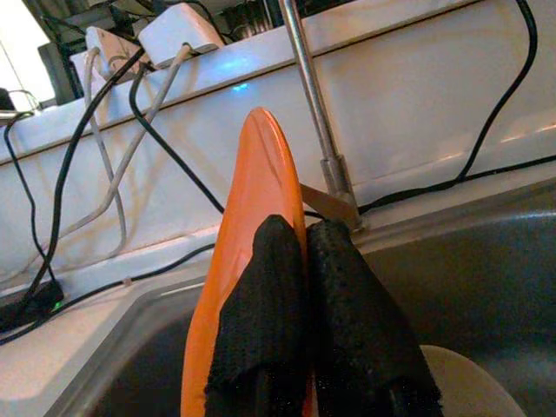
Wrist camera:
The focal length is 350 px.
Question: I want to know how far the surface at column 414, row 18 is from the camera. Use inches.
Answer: 15.0 in, roughly.

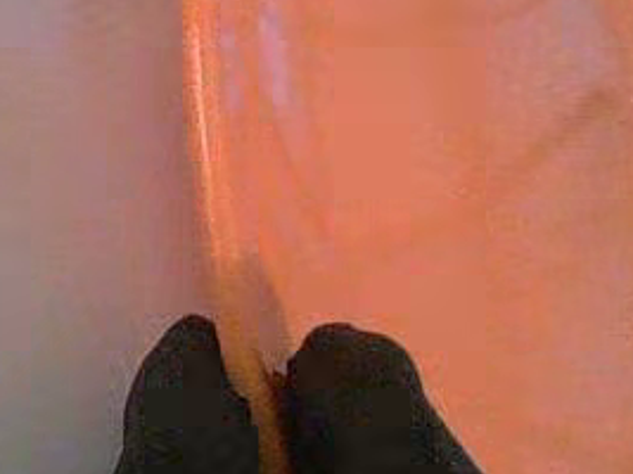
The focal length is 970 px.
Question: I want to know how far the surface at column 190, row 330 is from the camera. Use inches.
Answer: 3.5 in, roughly.

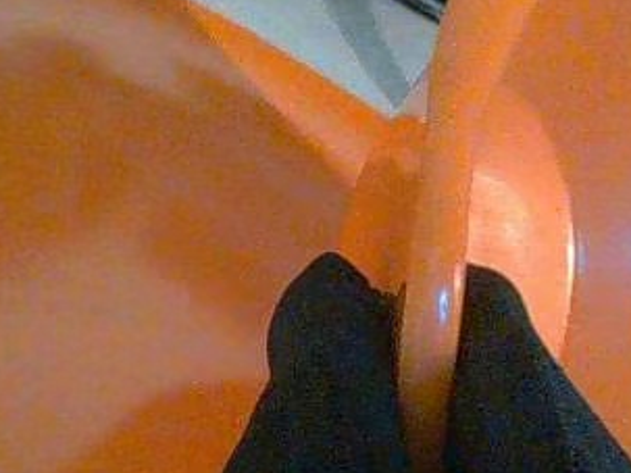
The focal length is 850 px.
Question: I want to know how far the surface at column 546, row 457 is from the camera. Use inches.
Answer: 2.5 in, roughly.

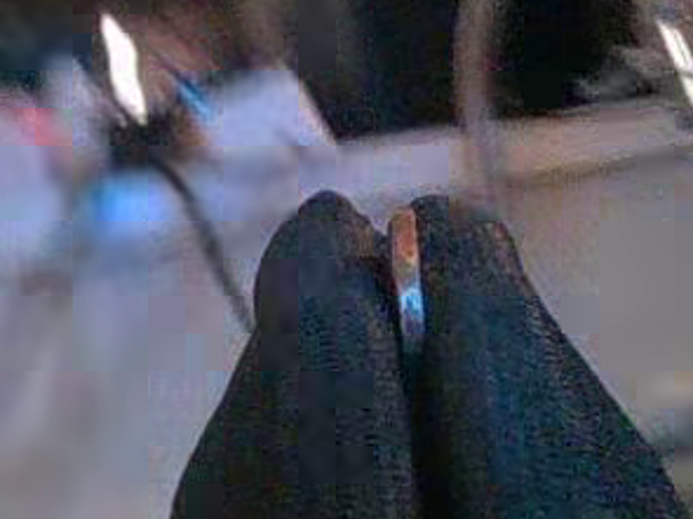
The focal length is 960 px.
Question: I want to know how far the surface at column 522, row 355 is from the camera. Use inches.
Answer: 2.9 in, roughly.

